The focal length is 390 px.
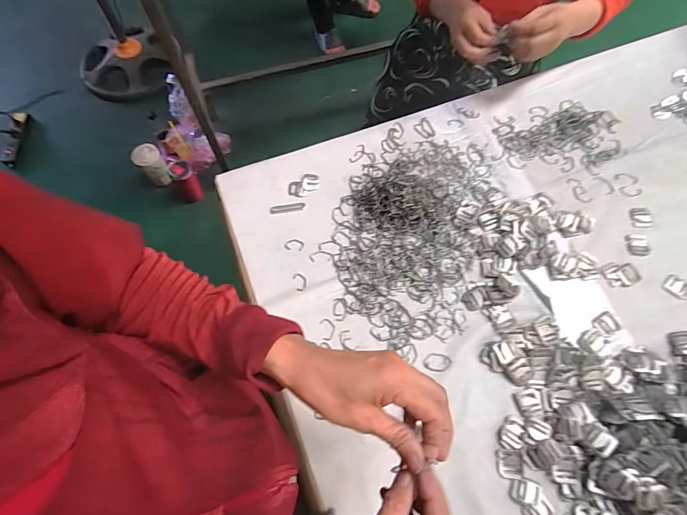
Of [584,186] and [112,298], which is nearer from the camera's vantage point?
[112,298]

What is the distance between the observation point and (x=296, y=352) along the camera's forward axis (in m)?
0.295

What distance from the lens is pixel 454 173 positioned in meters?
0.691

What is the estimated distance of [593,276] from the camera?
0.612 metres

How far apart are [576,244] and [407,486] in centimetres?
52.5

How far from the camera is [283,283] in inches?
23.77

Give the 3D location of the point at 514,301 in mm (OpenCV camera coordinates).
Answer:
(261, 67, 600)

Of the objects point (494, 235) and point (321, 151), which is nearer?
point (494, 235)

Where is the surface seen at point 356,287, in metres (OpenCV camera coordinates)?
(0.019, 0.045, 0.600)

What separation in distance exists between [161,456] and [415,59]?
0.952 metres

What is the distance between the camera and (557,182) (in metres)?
0.691

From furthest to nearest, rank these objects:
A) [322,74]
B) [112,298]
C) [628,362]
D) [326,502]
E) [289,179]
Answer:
[322,74] > [289,179] > [628,362] > [326,502] > [112,298]

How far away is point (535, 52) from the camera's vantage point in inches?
26.54

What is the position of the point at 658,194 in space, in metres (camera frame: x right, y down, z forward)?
(0.543, -0.109, 0.676)

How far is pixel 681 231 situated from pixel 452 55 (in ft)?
1.860

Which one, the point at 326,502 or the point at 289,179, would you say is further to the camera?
the point at 289,179

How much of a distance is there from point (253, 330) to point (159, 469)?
0.350ft

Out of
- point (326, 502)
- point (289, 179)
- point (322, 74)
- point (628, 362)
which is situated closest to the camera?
point (326, 502)

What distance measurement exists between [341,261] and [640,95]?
69.3cm

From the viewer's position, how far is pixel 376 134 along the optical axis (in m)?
0.728

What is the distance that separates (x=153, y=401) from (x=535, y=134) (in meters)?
0.748

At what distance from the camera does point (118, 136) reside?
164.4cm

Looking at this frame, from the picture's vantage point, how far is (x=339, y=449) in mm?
515
